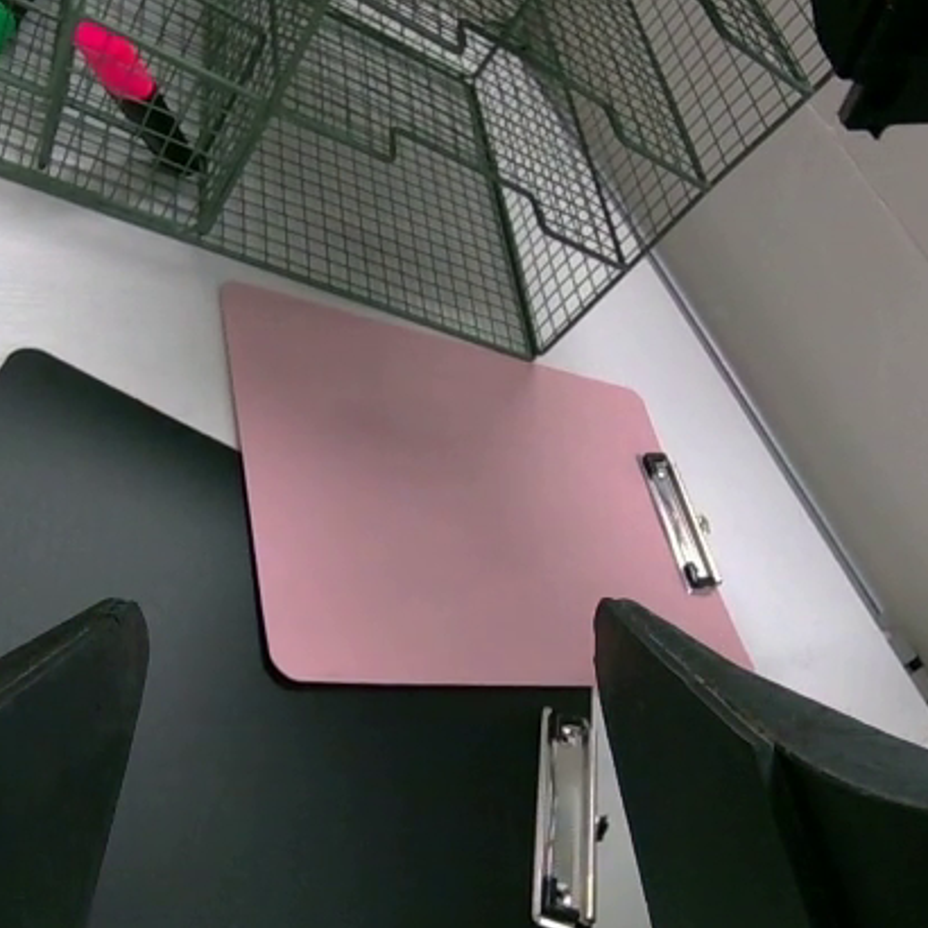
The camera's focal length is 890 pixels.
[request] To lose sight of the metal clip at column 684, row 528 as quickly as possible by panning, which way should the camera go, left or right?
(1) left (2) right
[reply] 1
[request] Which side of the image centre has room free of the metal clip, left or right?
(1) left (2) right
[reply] 1
